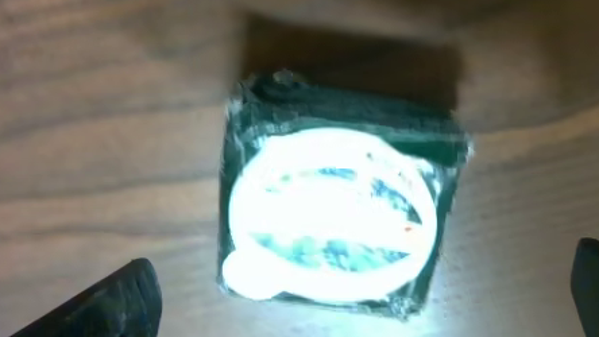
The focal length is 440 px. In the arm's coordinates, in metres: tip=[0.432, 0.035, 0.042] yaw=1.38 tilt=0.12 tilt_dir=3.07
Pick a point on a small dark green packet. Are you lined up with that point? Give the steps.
Small dark green packet: at (336, 212)
Where the gripper would land: (354, 248)
Gap right in the picture ≈ -0.005 m
Gap up in the picture ≈ 0.009 m
Picture right, in the arm's axes = (cos(yaw), sin(yaw)) = (cos(1.38), sin(1.38)) = (0.190, 0.982)
Picture up, in the arm's axes = (-sin(yaw), cos(yaw)) = (-0.982, 0.190)
Move = gap right × picture right + gap up × picture up = -0.005 × (0.190, 0.982) + 0.009 × (-0.982, 0.190) = (-0.010, -0.003) m
New position = tip + move = (0.432, 0.035) + (-0.010, -0.003) = (0.422, 0.032) m
Distance to move = √((-0.010)² + (-0.003)²) = 0.010 m
Lined up (within 0.02 m)? 0.010 < 0.02, so yes
